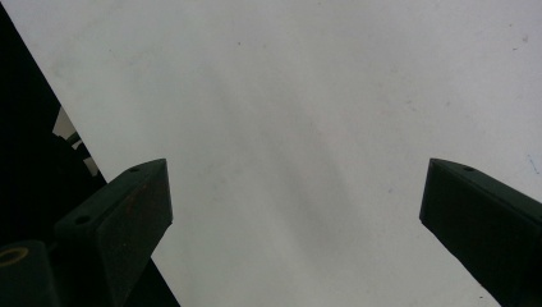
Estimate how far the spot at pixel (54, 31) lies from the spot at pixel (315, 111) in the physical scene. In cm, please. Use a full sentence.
From the spot at pixel (315, 111) to the spot at pixel (54, 31) it is 17.8 cm.
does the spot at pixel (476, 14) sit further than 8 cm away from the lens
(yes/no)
yes
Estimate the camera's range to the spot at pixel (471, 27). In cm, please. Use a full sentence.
In this image, the depth of the spot at pixel (471, 27) is roughly 16.6 cm.
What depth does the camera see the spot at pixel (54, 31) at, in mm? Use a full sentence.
Seen from the camera, the spot at pixel (54, 31) lies at a depth of 180 mm.
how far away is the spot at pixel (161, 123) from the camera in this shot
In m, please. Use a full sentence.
In camera coordinates, the spot at pixel (161, 123) has a depth of 0.182 m.
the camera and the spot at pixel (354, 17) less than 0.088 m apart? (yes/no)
no
